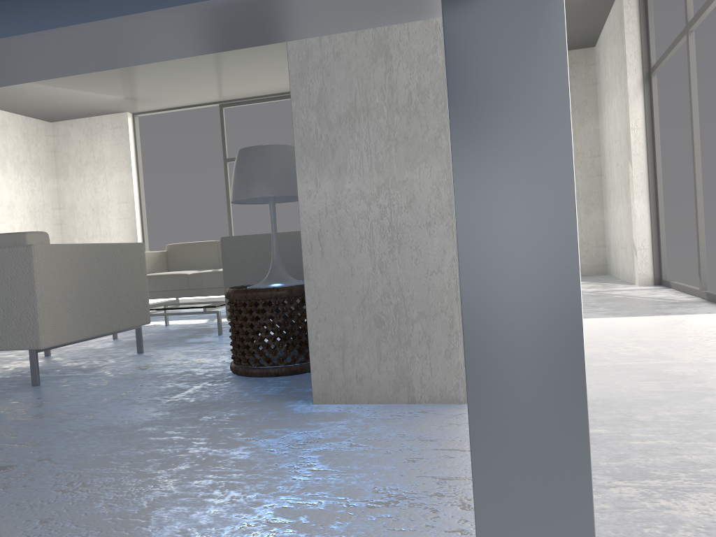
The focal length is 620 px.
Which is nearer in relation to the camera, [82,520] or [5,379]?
[82,520]

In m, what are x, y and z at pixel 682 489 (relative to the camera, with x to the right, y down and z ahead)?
(0.60, 0.41, 1.14)

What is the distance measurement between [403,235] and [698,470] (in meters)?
0.97

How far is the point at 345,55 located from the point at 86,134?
24.8ft

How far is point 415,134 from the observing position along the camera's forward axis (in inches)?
72.5

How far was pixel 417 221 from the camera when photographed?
1.85 metres

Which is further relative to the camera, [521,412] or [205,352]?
[205,352]

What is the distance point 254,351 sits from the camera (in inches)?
97.5

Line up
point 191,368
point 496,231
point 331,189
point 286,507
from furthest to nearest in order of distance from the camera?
point 191,368 > point 331,189 > point 286,507 > point 496,231

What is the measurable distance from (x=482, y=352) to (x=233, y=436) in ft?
4.17

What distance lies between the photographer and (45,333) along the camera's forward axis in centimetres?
259

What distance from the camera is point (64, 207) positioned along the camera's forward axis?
28.0ft

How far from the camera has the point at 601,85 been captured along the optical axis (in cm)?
651

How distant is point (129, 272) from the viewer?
318cm

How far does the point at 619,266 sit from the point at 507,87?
20.0 ft

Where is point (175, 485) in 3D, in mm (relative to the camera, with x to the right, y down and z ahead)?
(-396, 470, 1342)

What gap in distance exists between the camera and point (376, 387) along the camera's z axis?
191 centimetres

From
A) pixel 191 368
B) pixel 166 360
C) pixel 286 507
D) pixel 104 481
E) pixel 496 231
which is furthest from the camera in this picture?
pixel 166 360

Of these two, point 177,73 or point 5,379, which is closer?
point 5,379

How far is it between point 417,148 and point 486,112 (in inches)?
52.2

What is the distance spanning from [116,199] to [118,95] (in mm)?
1526

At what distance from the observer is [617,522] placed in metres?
1.03

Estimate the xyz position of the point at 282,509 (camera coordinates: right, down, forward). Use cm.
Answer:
(-14, 46, 118)
